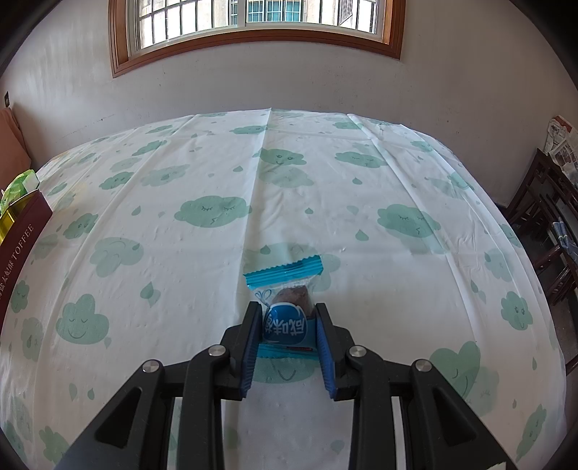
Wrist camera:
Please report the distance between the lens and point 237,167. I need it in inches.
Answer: 9.5
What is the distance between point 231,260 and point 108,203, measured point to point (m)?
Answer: 0.194
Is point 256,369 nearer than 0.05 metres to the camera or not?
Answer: No.
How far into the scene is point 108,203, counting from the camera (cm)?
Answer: 20.4
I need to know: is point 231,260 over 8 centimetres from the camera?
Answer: Yes.
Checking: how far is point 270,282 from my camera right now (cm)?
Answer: 12.0
